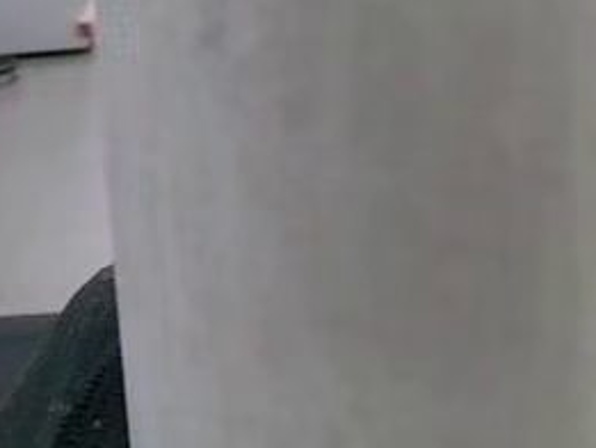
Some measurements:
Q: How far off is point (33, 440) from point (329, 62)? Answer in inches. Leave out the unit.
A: 1.3
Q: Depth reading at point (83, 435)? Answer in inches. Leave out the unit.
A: 2.5
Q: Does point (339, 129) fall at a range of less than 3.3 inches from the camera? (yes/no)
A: Yes.
